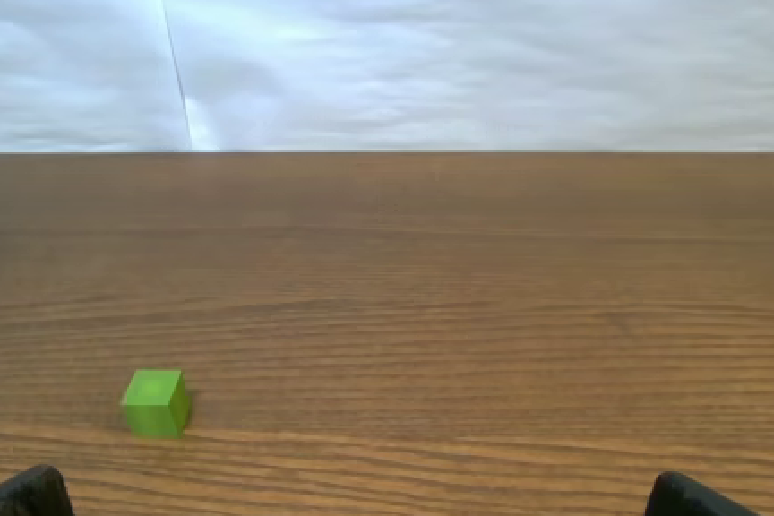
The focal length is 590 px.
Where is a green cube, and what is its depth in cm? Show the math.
Position in the image: (153, 402)
Opposite edges: (122, 403), (190, 403)
Apparent size = 190 − 122 = 68 px
Actual size ≈ 3.6 cm
Depth = focal length × actual size / apparent size = 590 × 3.6 / 68 = 31.2 cm
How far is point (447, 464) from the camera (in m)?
0.30
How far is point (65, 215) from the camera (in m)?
0.54
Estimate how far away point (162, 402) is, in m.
0.32
